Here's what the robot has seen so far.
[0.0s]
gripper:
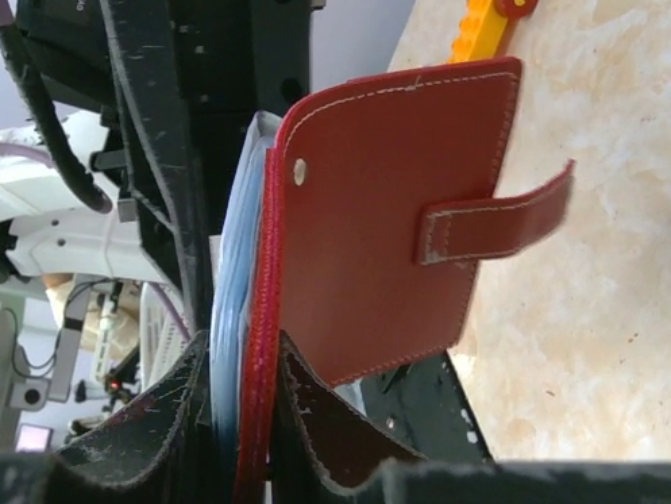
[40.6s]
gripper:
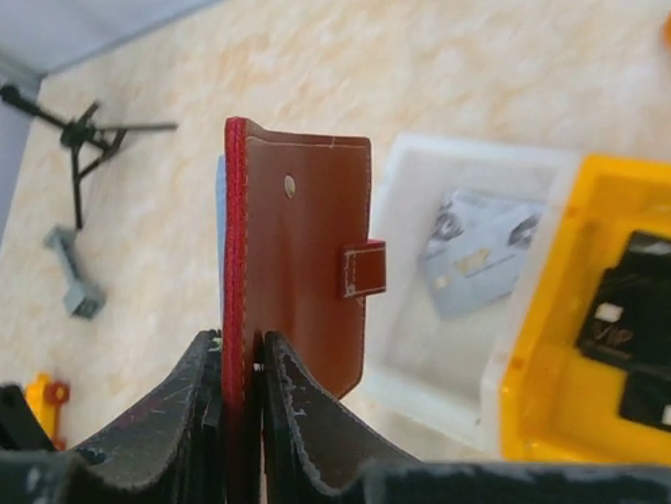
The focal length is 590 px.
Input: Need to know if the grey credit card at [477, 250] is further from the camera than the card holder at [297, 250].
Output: Yes.
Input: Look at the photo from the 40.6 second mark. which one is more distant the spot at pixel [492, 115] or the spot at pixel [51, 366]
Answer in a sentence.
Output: The farther one is the spot at pixel [51, 366].
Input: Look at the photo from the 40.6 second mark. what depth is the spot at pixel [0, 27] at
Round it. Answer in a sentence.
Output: I'd estimate 32 inches.
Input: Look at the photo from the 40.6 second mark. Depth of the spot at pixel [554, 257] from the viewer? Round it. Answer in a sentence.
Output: That's 13 inches.
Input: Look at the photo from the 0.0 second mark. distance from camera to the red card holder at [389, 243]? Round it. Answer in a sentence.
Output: Its depth is about 7 inches.
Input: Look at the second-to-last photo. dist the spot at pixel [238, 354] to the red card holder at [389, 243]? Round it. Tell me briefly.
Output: Around 3 inches, point to point.
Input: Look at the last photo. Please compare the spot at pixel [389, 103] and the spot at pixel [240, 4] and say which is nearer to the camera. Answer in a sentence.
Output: The closer one is the spot at pixel [389, 103].
